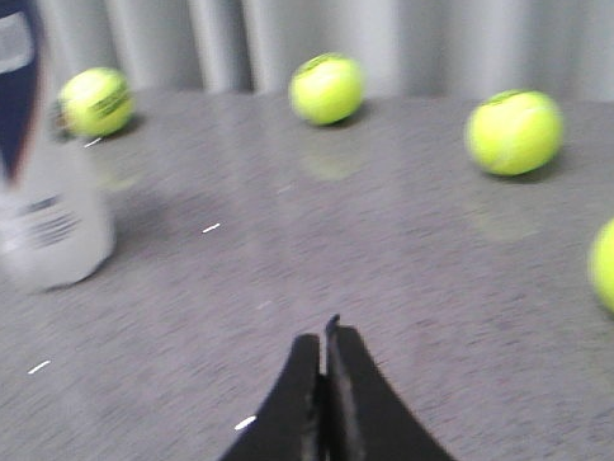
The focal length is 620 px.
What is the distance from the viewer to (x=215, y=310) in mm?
413

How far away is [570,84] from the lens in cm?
63.5

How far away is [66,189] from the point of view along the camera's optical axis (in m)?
0.42

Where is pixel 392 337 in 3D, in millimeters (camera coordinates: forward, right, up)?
(372, 51, -63)

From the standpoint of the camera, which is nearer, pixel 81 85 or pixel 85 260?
pixel 85 260

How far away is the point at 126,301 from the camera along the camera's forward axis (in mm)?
432

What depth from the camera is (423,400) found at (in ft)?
1.09

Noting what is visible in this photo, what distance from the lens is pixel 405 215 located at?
1.560 feet

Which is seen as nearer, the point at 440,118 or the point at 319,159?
the point at 319,159

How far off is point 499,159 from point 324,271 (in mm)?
171

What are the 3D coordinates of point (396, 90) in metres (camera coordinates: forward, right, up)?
(0.669, 0.097, 0.151)

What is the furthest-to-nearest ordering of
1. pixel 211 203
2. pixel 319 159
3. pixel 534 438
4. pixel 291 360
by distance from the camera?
1. pixel 319 159
2. pixel 211 203
3. pixel 534 438
4. pixel 291 360

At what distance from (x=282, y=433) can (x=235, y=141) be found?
0.56 meters

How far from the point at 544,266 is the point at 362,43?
1.144 ft

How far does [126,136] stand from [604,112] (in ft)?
1.56

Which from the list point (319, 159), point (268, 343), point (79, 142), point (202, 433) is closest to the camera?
point (202, 433)

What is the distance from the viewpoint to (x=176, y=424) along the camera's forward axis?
0.34m

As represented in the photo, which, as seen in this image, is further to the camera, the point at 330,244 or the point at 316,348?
the point at 330,244

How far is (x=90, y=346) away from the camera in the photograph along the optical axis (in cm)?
40.0

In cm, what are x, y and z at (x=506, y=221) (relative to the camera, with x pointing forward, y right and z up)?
(45.4, 14.5, 0.7)

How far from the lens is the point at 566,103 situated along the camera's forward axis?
1.970ft

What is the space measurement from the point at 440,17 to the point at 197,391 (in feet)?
1.54

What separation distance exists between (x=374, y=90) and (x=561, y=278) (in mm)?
350
